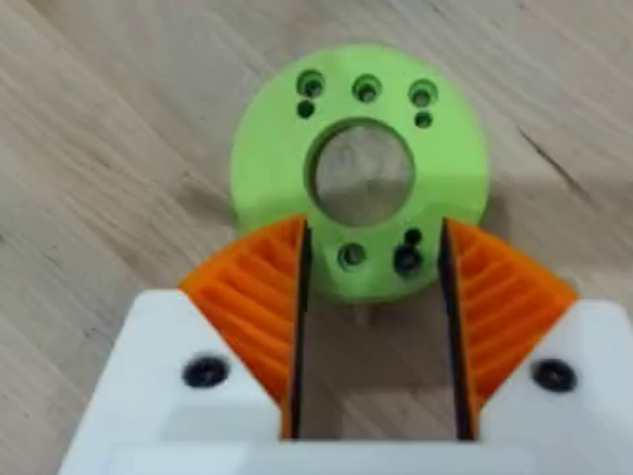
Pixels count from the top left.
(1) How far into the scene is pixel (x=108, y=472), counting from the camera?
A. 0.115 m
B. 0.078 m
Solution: A
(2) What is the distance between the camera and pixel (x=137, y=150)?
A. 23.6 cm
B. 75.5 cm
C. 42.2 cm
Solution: A
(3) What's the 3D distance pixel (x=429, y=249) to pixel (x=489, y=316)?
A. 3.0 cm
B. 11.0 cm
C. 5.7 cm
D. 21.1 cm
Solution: C
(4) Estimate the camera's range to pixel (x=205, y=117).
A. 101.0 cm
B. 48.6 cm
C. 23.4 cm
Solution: C
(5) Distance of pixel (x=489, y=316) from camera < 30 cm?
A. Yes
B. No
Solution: A
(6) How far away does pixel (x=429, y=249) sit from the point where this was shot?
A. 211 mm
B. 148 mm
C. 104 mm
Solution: A
